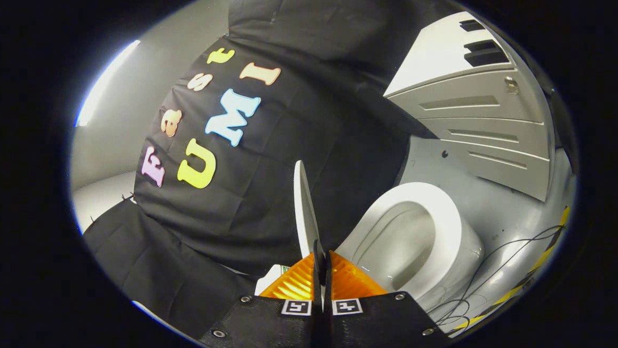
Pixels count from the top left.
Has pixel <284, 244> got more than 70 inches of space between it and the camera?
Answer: no
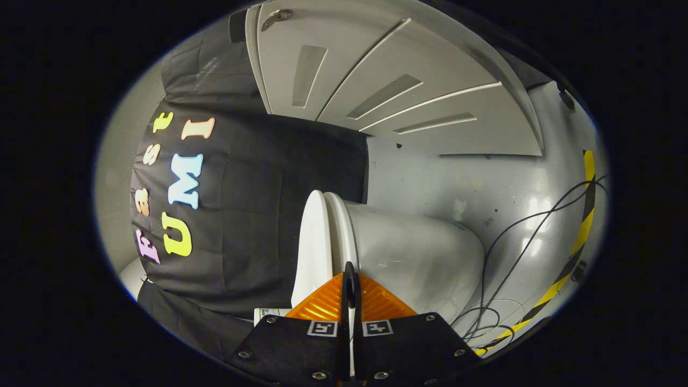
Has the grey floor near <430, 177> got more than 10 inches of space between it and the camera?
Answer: yes
